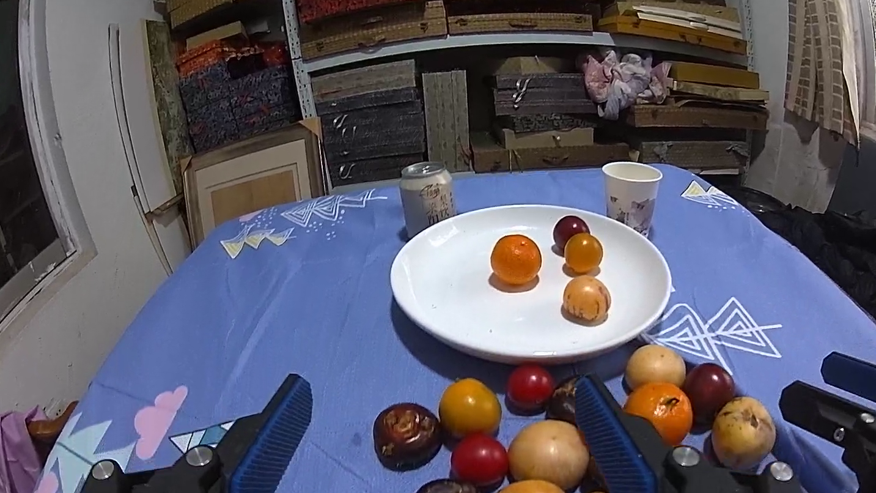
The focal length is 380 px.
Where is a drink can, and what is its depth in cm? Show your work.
Position in the image: (426, 205)
Edges: (402, 202), (454, 194)
Apparent span = √((454 − 402)² + (202 − 194)²) = 53 px
True span ≈ 6.1 cm
Depth = focal length × true span / apparent span = 380 × 6.1 / 53 = 43.7 cm
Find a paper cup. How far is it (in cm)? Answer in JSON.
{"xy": [631, 196], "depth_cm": 36.8}
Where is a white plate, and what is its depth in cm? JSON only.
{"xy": [448, 294], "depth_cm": 35.0}
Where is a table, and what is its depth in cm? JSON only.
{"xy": [215, 318], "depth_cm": 36.7}
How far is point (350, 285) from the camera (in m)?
0.395
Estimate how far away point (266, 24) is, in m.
1.448
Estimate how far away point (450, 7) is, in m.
1.078
